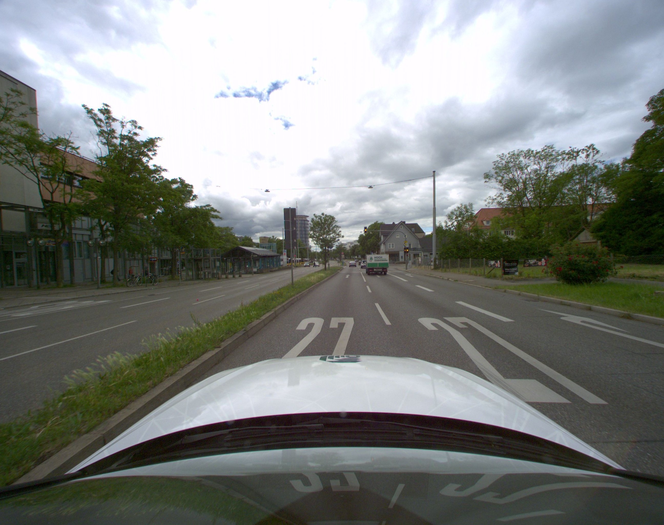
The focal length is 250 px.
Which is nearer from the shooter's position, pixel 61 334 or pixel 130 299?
pixel 61 334

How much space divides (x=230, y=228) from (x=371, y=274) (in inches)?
1521

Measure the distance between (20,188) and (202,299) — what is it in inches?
1044

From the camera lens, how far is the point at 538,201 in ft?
96.9

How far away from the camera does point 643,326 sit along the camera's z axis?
522 centimetres

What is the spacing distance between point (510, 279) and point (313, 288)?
12.1 meters

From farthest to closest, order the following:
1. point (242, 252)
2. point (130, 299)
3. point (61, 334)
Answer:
point (242, 252) → point (130, 299) → point (61, 334)

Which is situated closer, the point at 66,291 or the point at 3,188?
the point at 66,291

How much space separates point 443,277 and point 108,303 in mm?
21075

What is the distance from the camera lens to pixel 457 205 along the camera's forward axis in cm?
2822

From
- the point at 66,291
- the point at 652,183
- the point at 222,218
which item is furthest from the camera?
the point at 222,218

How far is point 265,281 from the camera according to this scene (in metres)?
23.6

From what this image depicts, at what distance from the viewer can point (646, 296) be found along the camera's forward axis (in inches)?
275

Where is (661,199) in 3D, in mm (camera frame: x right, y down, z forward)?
(27403, -5123, 20952)

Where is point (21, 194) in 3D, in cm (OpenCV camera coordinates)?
(-2922, -607, 2301)

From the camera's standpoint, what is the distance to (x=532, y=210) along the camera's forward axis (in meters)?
32.8

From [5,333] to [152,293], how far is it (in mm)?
10837

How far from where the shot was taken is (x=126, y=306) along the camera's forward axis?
10.8 m

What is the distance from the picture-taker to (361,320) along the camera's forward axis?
6.29m

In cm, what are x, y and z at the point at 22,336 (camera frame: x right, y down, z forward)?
(-781, 185, 617)

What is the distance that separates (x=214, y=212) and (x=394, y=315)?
39969mm

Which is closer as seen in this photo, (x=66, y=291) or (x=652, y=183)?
(x=66, y=291)

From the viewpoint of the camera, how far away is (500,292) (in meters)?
11.1
